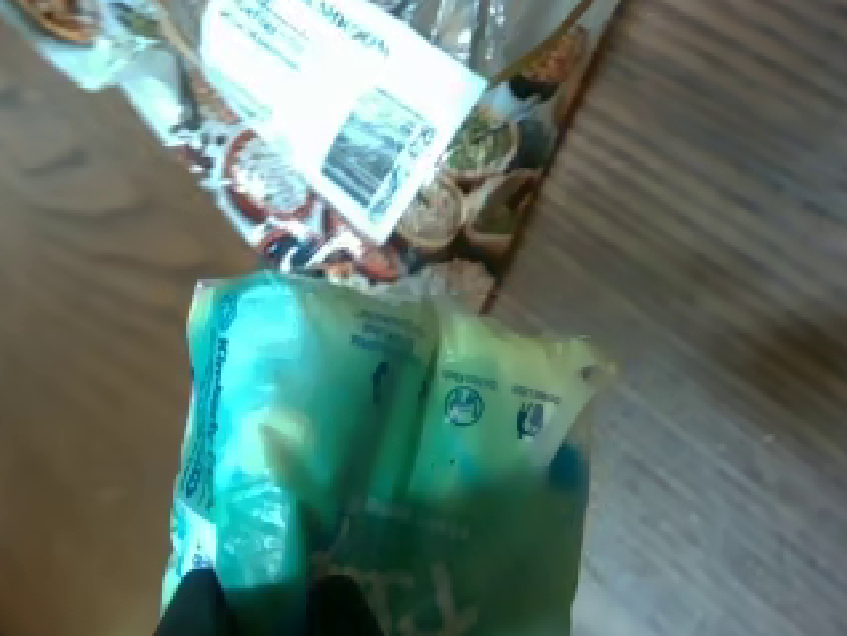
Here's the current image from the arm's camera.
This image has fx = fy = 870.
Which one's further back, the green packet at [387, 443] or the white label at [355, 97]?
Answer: The white label, by depth.
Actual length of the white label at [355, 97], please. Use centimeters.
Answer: Maybe 5.0 cm.
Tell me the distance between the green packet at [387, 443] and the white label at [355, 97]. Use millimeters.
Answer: It comes to 74 mm.
